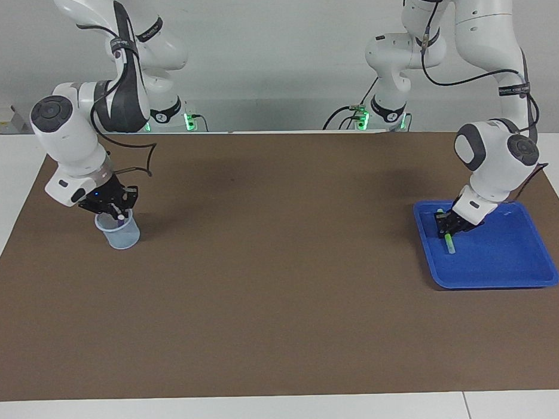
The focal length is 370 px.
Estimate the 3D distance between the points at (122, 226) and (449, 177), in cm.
95.9
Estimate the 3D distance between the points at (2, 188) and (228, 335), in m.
0.819
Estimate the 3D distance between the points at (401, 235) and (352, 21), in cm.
104.9
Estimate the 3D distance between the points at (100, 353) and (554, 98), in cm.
241.0
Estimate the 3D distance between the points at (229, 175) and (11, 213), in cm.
62.3
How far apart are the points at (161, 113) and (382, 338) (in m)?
0.997
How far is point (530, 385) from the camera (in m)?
0.805
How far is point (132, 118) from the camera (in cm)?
69.8
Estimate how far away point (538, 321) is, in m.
0.885
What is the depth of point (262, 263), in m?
0.964
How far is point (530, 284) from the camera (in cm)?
92.3
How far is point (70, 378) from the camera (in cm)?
79.6
